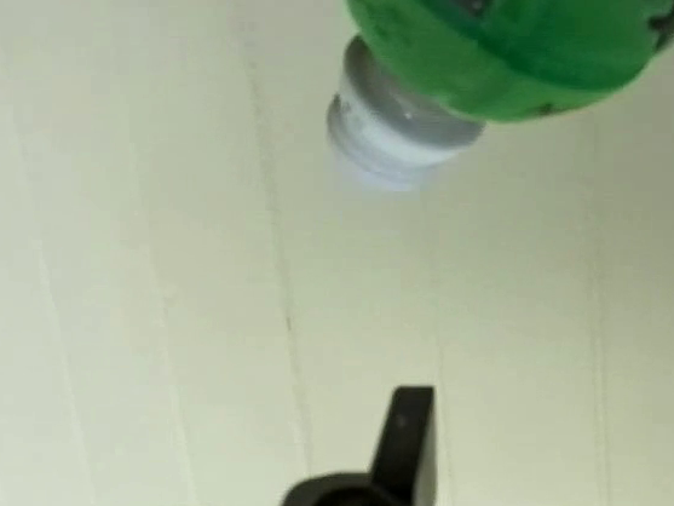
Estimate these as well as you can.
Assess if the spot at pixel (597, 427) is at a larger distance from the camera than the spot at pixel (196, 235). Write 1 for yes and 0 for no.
0

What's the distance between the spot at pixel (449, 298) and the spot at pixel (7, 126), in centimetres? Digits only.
27.4

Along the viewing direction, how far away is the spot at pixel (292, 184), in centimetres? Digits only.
44.1

